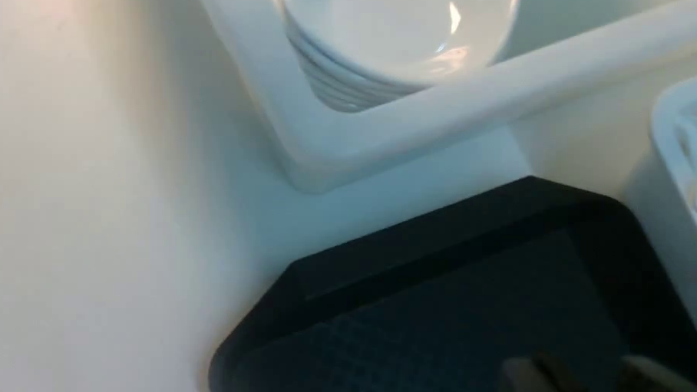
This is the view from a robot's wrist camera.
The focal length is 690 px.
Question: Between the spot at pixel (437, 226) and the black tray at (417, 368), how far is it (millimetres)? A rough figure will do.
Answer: 86 millimetres.

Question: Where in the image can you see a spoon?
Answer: I don't see any spoon in this image.

